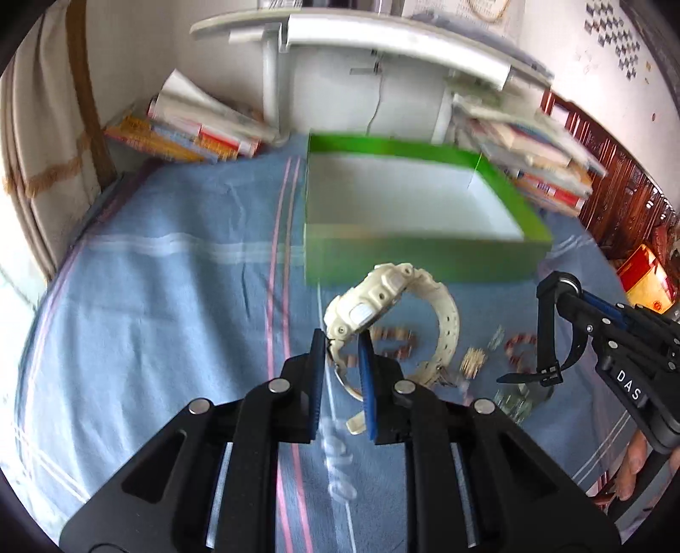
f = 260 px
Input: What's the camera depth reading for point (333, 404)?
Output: about 7.0 inches
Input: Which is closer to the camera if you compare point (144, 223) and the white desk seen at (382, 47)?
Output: the white desk seen at (382, 47)
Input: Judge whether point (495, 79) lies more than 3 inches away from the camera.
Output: yes
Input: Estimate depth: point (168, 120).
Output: about 11.8 inches
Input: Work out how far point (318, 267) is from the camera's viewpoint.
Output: about 8.8 inches
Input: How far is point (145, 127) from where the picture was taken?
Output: about 11.9 inches
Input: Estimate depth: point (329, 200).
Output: about 12.6 inches
